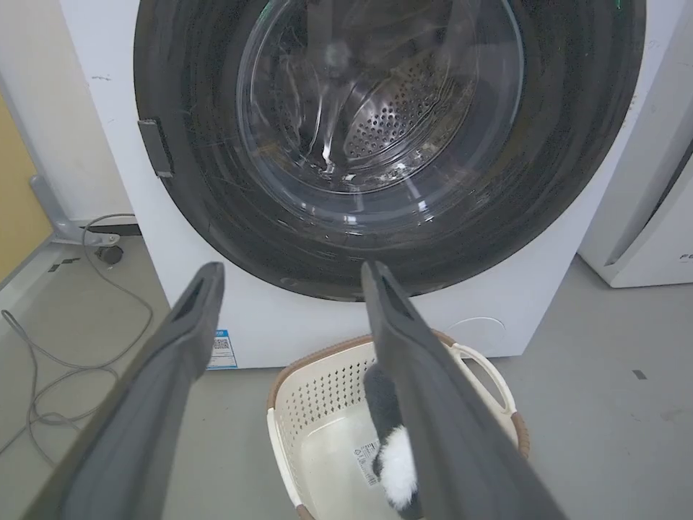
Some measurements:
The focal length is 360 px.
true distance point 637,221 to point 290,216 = 76 cm
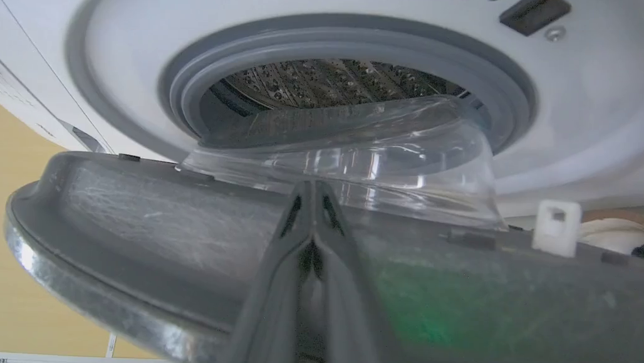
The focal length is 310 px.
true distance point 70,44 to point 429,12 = 21 cm
